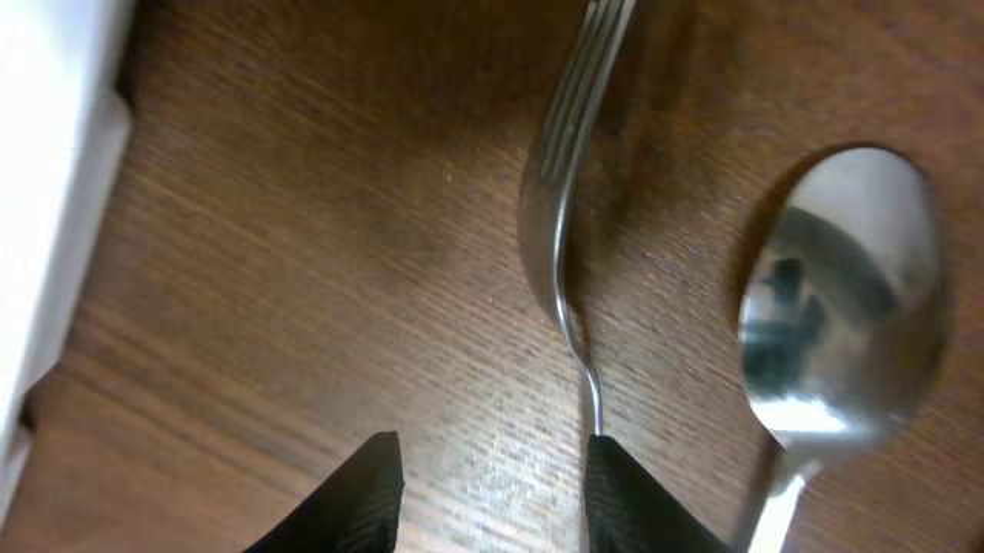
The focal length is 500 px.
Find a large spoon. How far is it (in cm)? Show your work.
Location: (838, 309)
Edges: (743, 353), (942, 344)
Apparent size = √((942 - 743)² + (353 - 344)²) = 199 px
Real size ≈ 4.5 cm
Depth = focal length × real size / apparent size = 500 × 4.5 / 199 = 11.3 cm
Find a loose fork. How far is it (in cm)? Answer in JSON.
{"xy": [545, 225], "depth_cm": 11.0}
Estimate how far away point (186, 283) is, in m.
0.123
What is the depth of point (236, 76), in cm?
10.5
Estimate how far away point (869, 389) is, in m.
0.120
